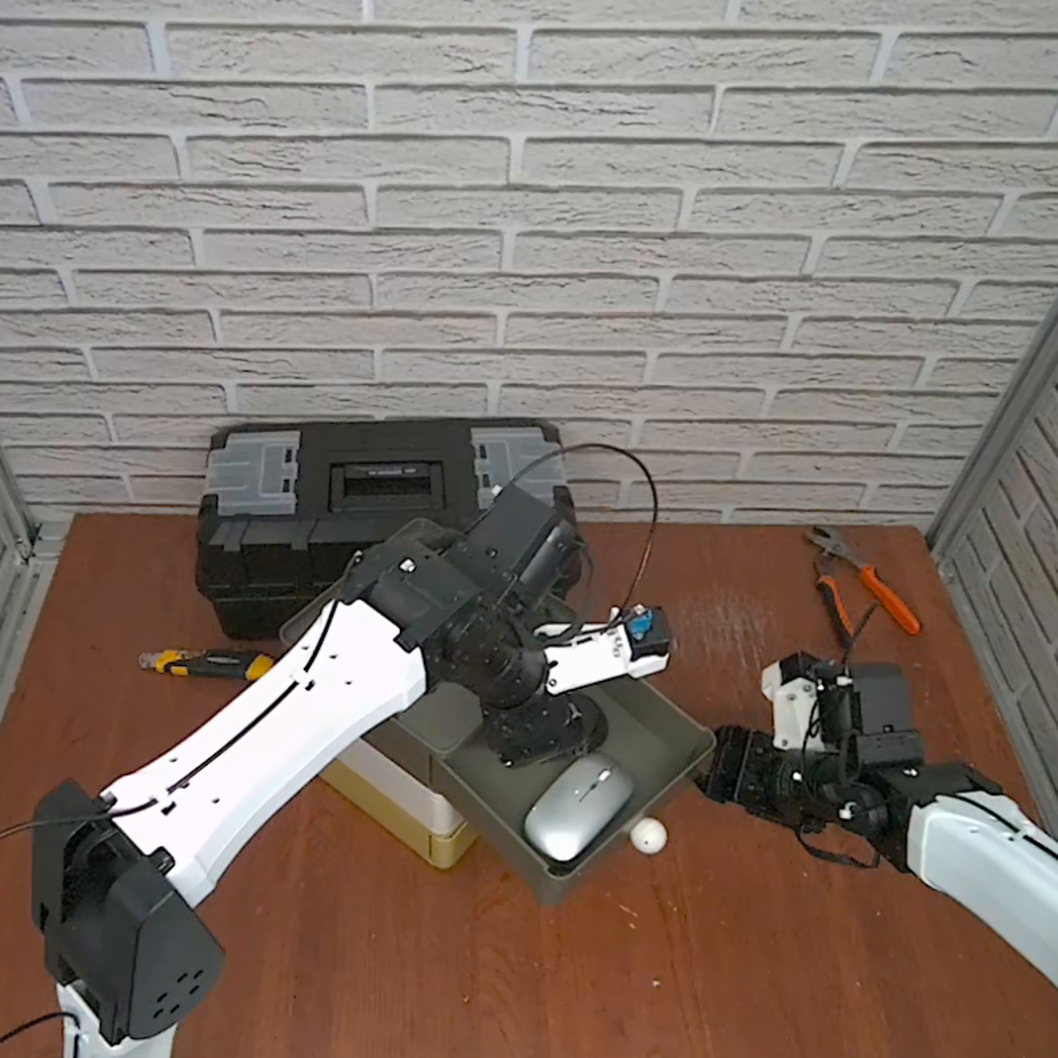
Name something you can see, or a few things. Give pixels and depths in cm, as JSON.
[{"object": "yellow black utility knife", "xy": [176, 662], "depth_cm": 108.7}, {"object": "orange handled pliers", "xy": [828, 556], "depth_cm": 120.7}]
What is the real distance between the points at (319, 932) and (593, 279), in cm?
71.0
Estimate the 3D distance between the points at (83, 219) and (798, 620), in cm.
89.6
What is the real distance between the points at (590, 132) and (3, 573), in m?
0.873
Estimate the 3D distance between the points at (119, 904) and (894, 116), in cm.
92.0
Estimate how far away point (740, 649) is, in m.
1.128
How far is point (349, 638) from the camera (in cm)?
53.6
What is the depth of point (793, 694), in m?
0.837
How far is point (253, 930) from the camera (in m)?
0.907
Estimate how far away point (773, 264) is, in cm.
98.7
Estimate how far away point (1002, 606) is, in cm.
115.3
